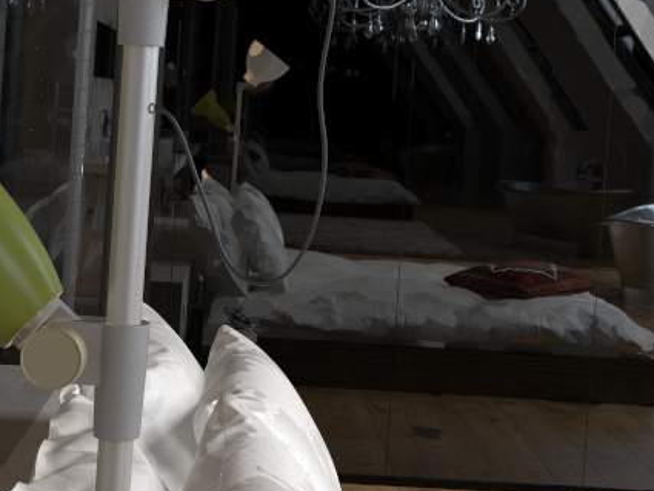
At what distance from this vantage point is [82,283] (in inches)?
176

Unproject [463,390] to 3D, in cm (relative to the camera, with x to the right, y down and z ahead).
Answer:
(45, 48, 458)

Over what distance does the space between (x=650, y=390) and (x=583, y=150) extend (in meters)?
0.83

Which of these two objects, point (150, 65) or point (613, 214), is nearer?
point (150, 65)

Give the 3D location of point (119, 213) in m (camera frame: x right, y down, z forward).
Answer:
(-0.13, -0.02, 0.87)

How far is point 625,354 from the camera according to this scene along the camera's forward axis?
4.59 meters

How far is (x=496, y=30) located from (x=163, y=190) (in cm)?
121

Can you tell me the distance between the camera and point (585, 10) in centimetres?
447

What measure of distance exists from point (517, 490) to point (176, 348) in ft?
7.62

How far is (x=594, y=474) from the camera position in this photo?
4631 mm

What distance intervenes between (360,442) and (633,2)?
5.61 ft

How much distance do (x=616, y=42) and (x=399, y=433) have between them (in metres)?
1.48

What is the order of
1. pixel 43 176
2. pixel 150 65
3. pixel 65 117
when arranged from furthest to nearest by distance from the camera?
1. pixel 65 117
2. pixel 43 176
3. pixel 150 65

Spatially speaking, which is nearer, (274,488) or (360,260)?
(274,488)

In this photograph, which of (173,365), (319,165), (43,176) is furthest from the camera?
(319,165)

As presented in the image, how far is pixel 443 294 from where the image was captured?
4.54 metres

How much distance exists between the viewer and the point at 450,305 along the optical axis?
4.54m

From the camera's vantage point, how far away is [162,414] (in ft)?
7.44

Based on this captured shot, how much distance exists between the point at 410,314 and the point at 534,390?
49cm

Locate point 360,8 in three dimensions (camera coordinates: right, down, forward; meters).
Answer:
(0.11, -0.78, 4.42)

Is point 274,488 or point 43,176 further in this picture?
point 43,176

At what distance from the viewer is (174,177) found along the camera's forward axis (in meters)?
4.45

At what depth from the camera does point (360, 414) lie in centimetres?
457
